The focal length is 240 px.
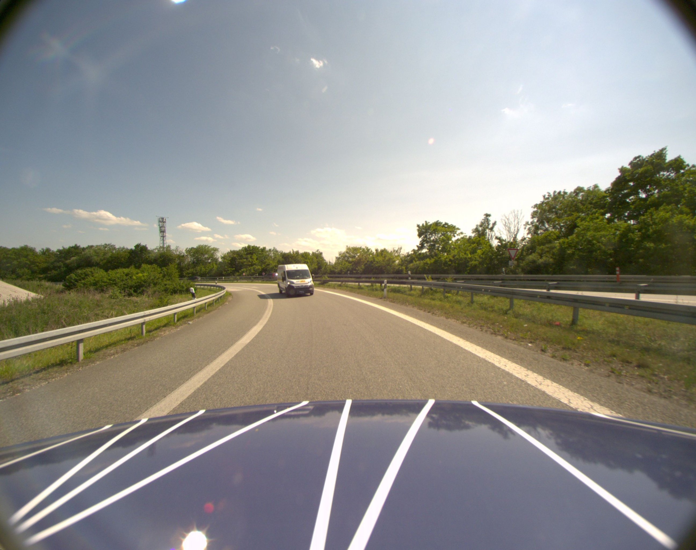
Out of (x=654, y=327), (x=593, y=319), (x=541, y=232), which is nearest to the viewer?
(x=654, y=327)

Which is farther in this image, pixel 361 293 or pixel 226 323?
pixel 361 293

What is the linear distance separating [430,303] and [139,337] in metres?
10.5

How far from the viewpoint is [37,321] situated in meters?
15.2

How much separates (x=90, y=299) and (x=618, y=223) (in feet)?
135

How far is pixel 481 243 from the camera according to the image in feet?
93.8

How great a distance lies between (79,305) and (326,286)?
19.7 m

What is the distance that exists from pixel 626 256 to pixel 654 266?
198cm

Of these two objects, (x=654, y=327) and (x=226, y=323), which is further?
(x=226, y=323)

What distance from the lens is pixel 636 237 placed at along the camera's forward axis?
14710 mm

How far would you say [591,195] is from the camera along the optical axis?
23.7m

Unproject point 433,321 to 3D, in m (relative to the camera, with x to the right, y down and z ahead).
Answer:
(2.63, 1.37, 7.61)

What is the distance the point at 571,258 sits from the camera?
17.2 m

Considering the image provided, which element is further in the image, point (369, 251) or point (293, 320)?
point (369, 251)

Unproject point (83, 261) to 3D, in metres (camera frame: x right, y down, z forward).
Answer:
(-86.24, -5.11, 79.21)

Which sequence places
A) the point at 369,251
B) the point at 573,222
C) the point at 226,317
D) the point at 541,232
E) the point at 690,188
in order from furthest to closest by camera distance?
the point at 369,251 > the point at 541,232 > the point at 573,222 > the point at 690,188 > the point at 226,317

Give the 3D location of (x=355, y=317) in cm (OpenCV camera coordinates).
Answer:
(22, 150, 926)

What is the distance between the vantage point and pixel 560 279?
1608 cm

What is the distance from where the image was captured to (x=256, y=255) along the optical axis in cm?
7649

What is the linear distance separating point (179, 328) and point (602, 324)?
12931 mm

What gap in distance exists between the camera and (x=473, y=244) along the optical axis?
94.4 ft

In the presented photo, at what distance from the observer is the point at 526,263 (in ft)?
64.8

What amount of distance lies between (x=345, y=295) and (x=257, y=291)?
14.0 meters
